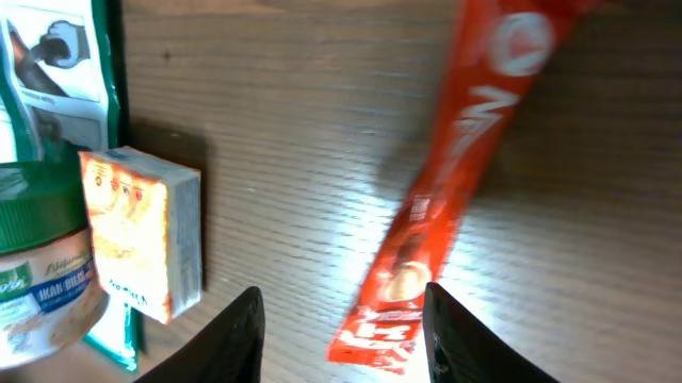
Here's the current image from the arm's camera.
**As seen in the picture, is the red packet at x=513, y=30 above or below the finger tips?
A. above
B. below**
A.

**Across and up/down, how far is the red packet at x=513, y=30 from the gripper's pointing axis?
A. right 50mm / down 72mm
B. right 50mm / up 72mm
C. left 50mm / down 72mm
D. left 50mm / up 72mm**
B.

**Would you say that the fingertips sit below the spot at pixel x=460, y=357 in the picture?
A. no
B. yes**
A.

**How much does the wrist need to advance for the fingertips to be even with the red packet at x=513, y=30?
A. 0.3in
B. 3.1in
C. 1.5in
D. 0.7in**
C.

